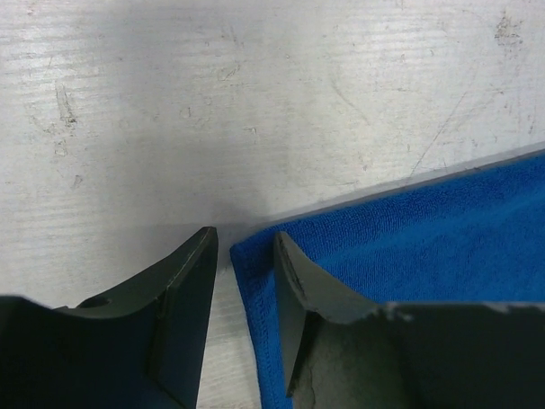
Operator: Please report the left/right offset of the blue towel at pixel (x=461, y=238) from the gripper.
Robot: 11.6 cm to the right
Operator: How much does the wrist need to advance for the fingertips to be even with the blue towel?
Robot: 2.3 cm
